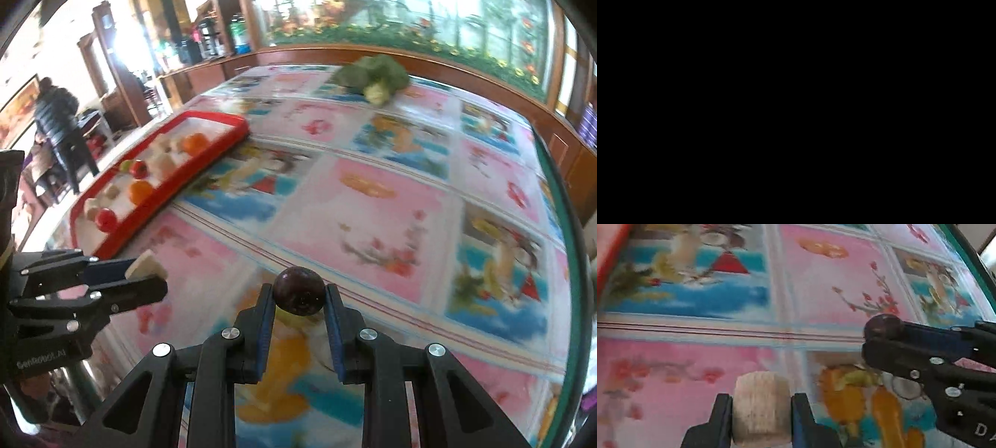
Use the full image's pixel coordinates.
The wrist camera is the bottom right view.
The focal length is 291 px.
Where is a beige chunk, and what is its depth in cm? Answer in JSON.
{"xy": [760, 415], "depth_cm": 10.3}
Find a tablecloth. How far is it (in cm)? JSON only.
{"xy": [835, 285], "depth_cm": 24.9}
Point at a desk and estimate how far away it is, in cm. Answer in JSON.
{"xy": [812, 267], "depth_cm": 25.5}
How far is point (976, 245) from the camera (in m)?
1.186
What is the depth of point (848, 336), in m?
0.218
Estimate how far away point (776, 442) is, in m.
0.106
